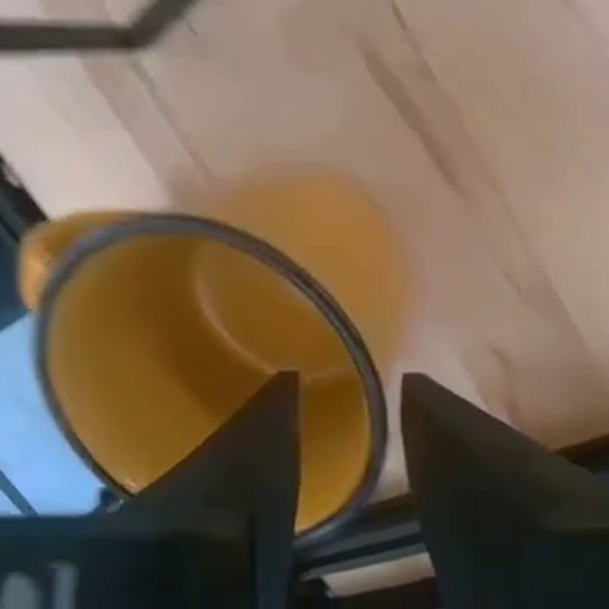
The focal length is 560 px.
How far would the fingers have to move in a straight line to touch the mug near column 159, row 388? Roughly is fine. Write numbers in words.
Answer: Eleven centimetres
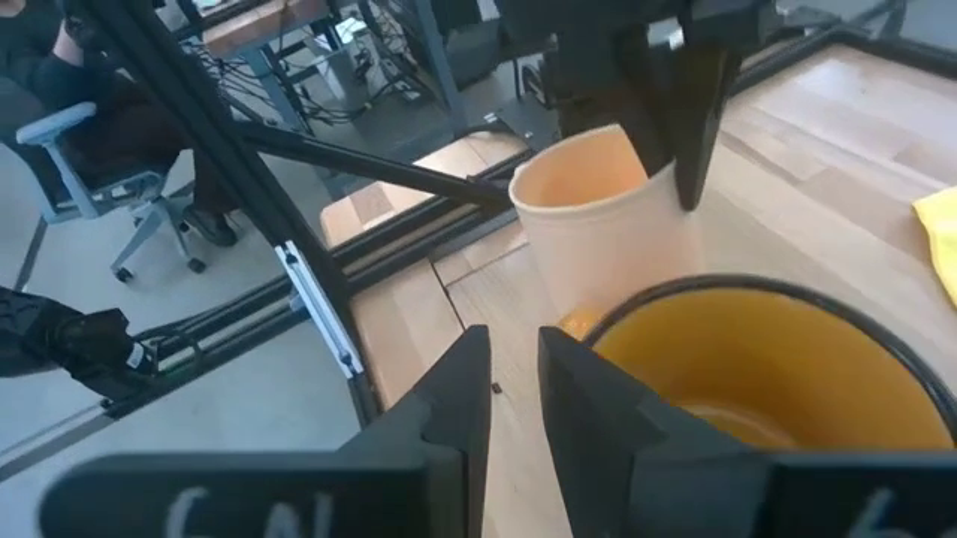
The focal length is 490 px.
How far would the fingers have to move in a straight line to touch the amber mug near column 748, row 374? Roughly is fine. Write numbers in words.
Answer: Fifteen centimetres
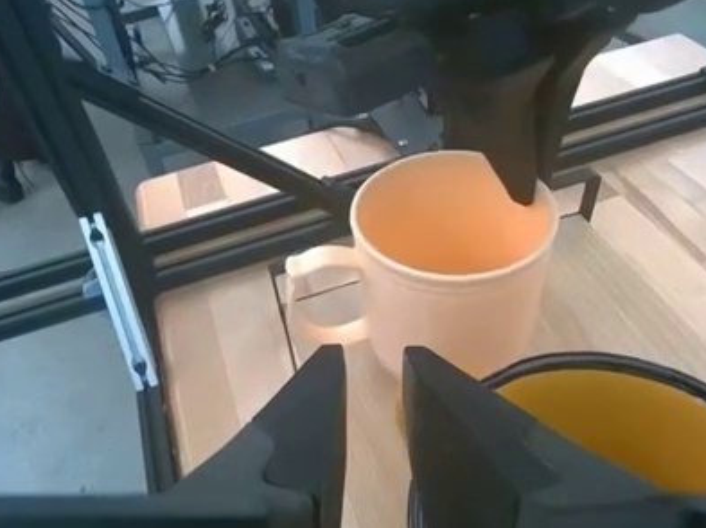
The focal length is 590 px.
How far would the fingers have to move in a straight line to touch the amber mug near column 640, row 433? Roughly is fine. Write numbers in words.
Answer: Fourteen centimetres
